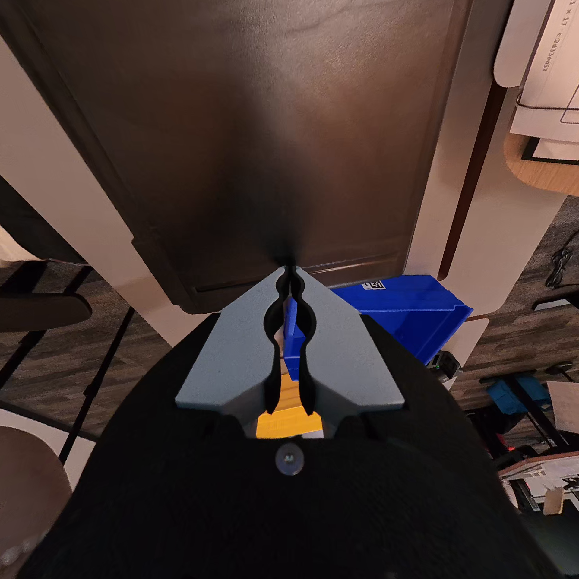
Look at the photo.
1. Guess how far the spot at x=250, y=136 is from the lens. Tell me briefly.
Its depth is about 104 mm.
2. depth of the spot at x=155, y=30
Tell me briefly.
81 mm.
3. What's the distance from my viewpoint to the spot at x=506, y=148? Tell me briefly.
Somewhere near 241 mm.
4. Check if the spot at x=193, y=294 is closer to camera than the spot at x=571, y=518.
Yep.
5. Tell me the distance from the camera to the spot at x=573, y=569. Tell me briefly.
Around 3441 mm.
